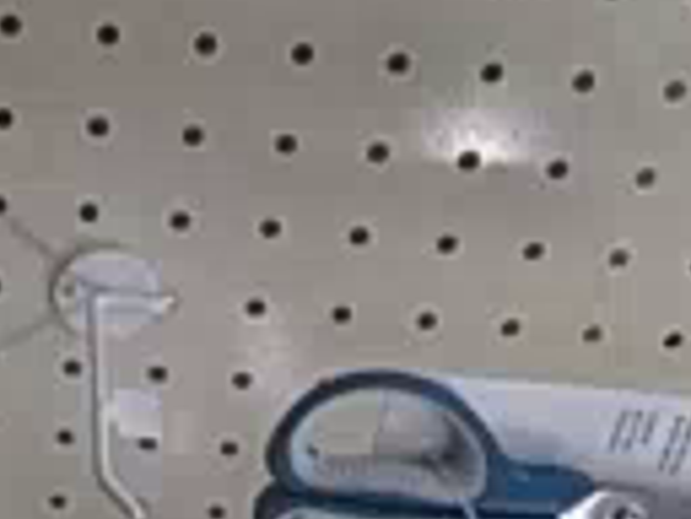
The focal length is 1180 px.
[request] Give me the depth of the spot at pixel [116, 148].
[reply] 13.9 inches
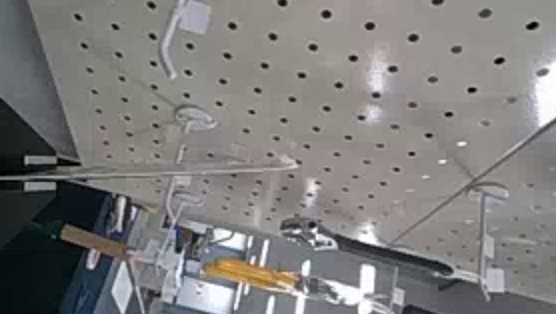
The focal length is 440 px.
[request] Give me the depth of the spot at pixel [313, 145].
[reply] 16.0 inches
